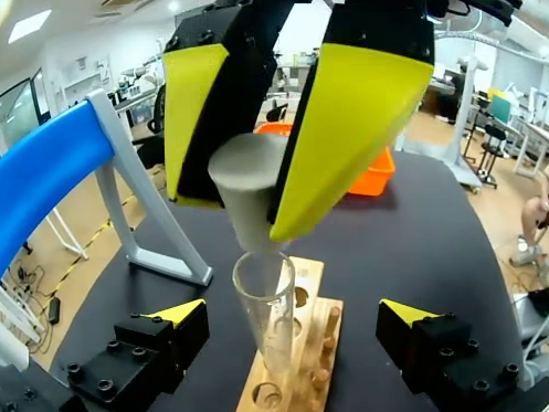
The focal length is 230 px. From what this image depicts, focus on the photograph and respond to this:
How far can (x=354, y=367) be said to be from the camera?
202 mm

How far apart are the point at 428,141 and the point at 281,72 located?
258.0 centimetres

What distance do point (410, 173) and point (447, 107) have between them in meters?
4.745

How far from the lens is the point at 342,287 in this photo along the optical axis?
0.946 feet

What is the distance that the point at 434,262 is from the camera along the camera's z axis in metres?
0.300

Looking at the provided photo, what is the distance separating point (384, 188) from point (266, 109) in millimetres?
3505

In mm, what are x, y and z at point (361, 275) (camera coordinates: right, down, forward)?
(121, 97, 301)

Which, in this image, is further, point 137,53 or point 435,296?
point 137,53

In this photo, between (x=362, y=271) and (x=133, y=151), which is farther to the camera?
(x=362, y=271)

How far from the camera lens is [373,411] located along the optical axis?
0.156 meters

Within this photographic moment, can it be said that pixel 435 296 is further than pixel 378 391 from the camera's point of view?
Yes

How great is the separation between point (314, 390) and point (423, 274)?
22.8 cm

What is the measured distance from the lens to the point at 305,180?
63 mm

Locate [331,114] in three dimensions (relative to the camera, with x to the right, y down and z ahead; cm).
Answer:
(1.6, -2.6, 6.1)

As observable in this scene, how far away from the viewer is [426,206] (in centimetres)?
40.6

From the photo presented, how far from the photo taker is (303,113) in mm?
62

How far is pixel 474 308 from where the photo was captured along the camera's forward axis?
0.725ft
